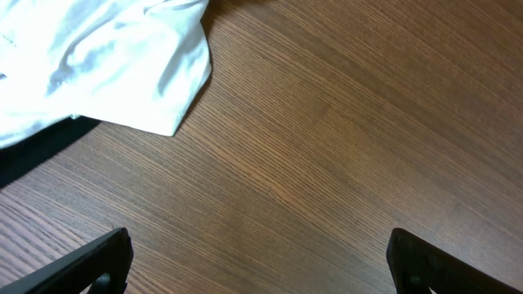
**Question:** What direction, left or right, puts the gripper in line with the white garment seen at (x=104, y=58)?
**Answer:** left

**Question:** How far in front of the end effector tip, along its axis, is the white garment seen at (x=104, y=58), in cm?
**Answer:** 12.9

